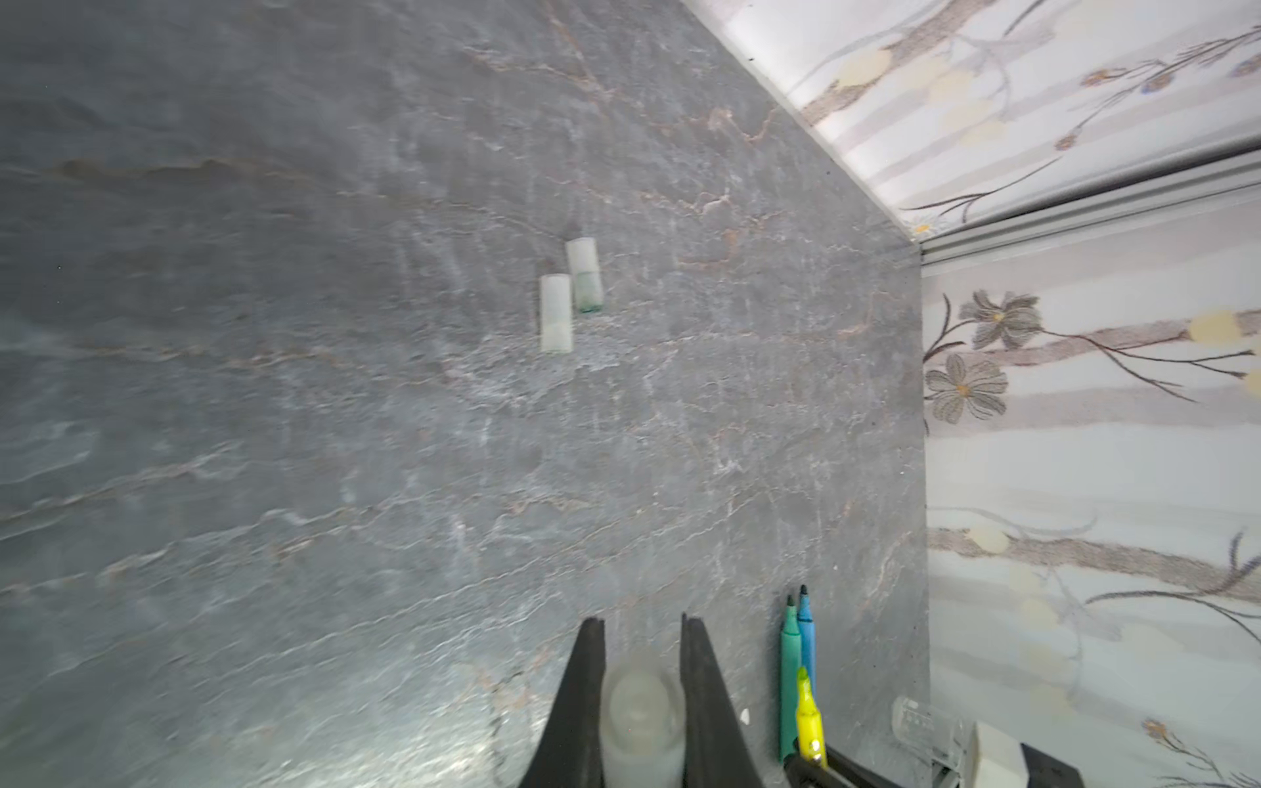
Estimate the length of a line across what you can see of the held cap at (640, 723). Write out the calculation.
Actual size ≈ 1.2 cm
Edge pixels: (600, 723), (683, 723)
Size in the image = 683 − 600 = 83 px
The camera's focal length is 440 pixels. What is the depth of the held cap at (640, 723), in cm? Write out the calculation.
Depth = focal length × actual size ÷ size in the image = 440 × 1.2 ÷ 83 = 6.4 cm
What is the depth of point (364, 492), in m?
0.170
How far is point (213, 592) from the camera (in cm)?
14.1
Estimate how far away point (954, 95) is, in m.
0.447
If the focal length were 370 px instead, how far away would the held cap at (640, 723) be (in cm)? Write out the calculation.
Depth = focal length × actual size ÷ size in the image = 370 × 1.2 ÷ 83 = 5.3 cm
